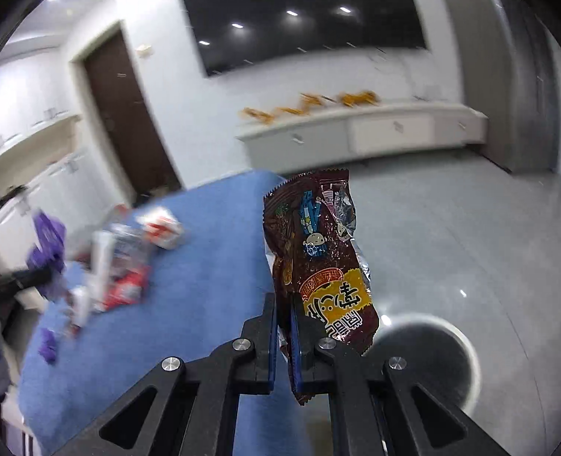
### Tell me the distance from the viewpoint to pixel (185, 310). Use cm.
Around 22.1 centimetres.

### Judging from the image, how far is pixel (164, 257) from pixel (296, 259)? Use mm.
It comes to 273 millimetres.

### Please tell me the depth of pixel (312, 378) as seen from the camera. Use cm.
That's 6.3 centimetres.

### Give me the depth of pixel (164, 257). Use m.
About 0.313 metres from the camera.

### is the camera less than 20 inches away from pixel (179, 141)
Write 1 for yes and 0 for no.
0

